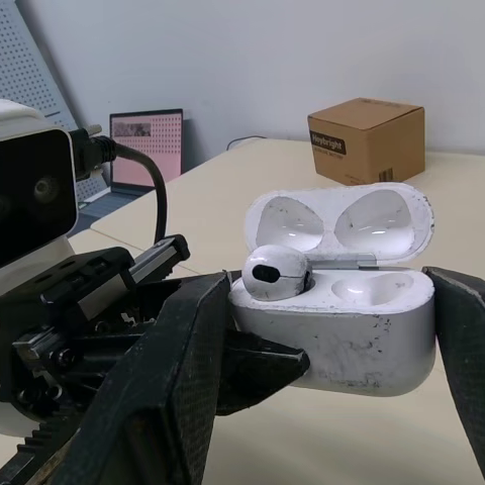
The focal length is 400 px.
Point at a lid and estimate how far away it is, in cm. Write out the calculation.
Location: (378, 224)
Edge pixels: (246, 234), (432, 220)
Size in the image = sqrt((432 - 246)^2 + (234 - 220)^2) = 187 px
True size ≈ 5.3 cm
Depth = focal length * true size / size in the image = 400 * 5.3 / 187 = 11.3 cm
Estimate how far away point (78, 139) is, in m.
0.145
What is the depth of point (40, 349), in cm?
11.3
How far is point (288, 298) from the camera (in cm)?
10.0
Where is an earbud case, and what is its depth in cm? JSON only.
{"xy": [362, 322], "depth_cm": 8.8}
